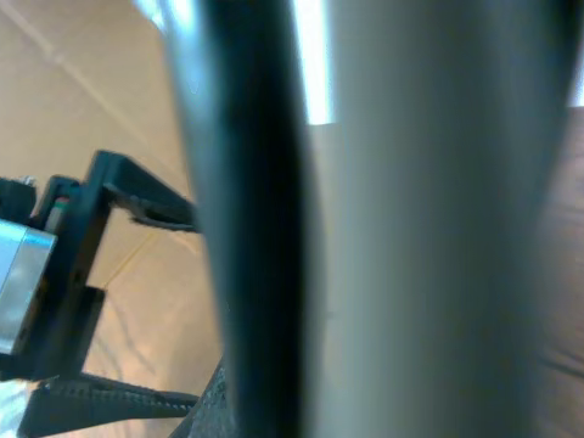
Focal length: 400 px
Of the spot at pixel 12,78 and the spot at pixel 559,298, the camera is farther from the spot at pixel 12,78.
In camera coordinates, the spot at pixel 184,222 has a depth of 0.226 meters.
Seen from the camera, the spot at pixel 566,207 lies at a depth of 0.370 meters.
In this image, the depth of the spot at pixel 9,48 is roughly 0.744 meters.
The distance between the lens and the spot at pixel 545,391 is 0.289 meters.
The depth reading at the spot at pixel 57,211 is 0.188 meters.
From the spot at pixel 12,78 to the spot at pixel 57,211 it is 0.780 meters.
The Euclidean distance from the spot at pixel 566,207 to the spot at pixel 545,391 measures 0.168 meters.
